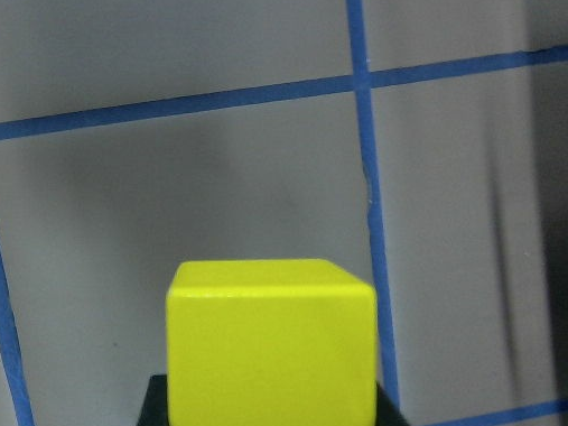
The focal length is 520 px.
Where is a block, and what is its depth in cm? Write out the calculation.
Position in the image: (272, 337)
Edges: (168, 377), (375, 373)
Size in the image = √((375 − 168)² + (377 − 373)²) = 207 px
Physical size ≈ 4.9 cm
Distance = focal length × physical size ÷ size in the image = 520 × 4.9 ÷ 207 = 12.3 cm
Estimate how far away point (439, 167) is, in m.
0.354
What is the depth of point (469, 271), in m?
0.366
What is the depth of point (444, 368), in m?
0.372
